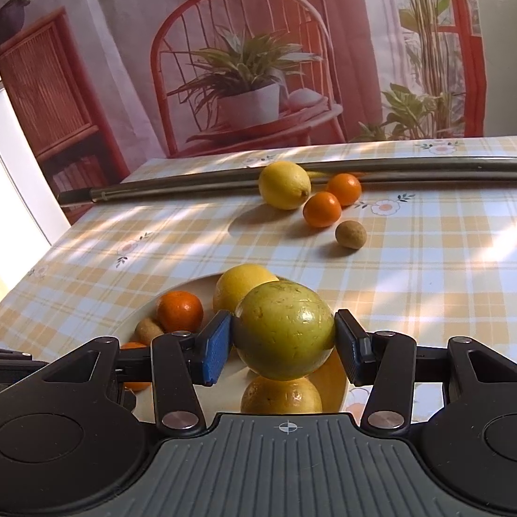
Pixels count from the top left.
If the items were numbered upward starting from the bottom of the picture, which of the green-yellow round fruit near <282, 325> or the lemon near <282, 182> gets the larger number? Format: JSON
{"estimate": "the lemon"}
If a sonar at the camera pinged, whose echo would come back first, the green-yellow round fruit near <282, 325> or the lemon? Format: JSON
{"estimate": "the green-yellow round fruit"}
